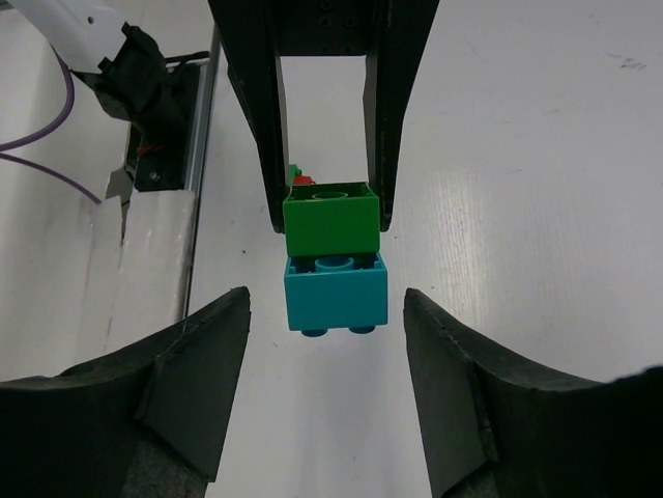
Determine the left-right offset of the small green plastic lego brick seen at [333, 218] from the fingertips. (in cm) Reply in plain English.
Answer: Best guess: 0.3 cm to the right.
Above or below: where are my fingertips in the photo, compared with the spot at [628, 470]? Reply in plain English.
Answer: The fingertips appear above the spot at [628, 470] in the photo.
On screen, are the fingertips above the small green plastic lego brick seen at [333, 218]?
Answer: No.
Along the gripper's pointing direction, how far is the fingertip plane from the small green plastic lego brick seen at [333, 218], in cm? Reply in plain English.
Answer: Approximately 1.1 cm.
